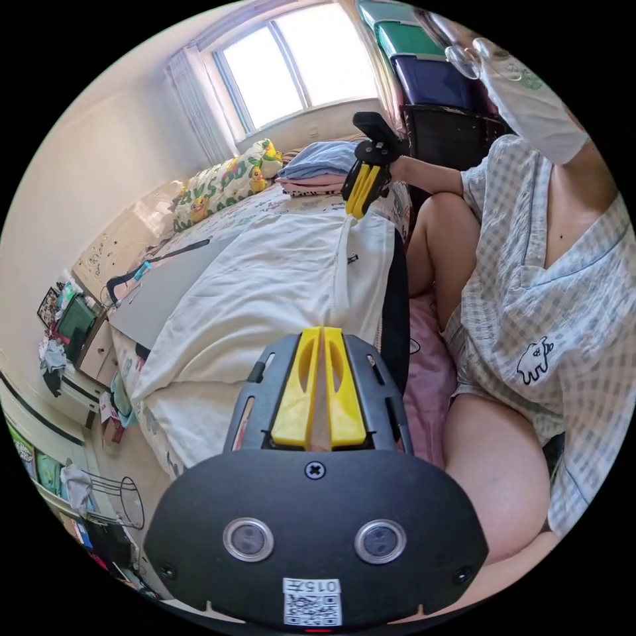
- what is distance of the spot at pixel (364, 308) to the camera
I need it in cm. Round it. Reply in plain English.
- From where the picture was taken, the spot at pixel (364, 308) is about 31 cm away.
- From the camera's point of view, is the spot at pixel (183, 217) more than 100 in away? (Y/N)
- N.
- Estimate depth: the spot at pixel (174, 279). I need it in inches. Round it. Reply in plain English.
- From the viewpoint of this photo, the spot at pixel (174, 279) is 26 in away.
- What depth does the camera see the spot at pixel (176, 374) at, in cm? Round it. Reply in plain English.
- Relative to the camera, the spot at pixel (176, 374) sits at a depth of 28 cm.
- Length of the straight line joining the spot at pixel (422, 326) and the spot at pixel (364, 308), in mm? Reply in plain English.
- The vector from the spot at pixel (422, 326) to the spot at pixel (364, 308) has a length of 409 mm.
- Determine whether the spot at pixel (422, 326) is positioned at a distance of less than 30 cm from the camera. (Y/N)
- N.
